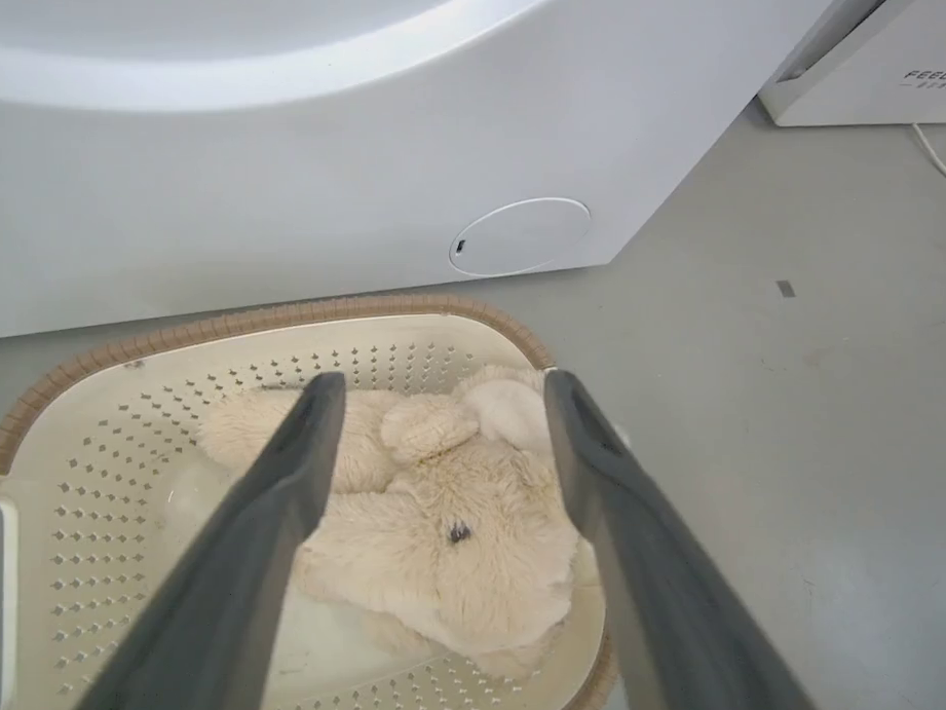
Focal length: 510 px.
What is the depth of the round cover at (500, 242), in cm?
40.2
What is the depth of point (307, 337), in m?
0.300
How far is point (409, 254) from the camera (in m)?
0.388
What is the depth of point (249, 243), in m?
0.330
